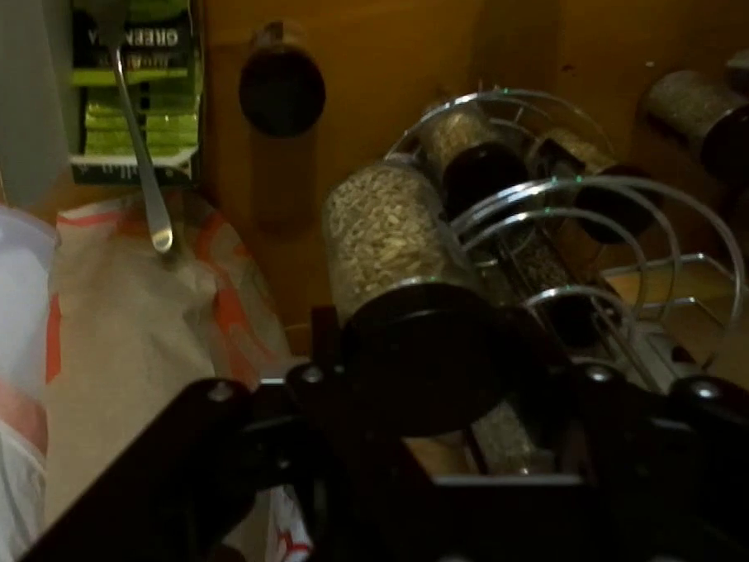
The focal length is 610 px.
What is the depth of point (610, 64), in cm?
39.5
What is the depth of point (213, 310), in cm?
33.5
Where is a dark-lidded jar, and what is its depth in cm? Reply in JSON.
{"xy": [734, 133], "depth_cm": 33.9}
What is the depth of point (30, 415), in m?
0.313
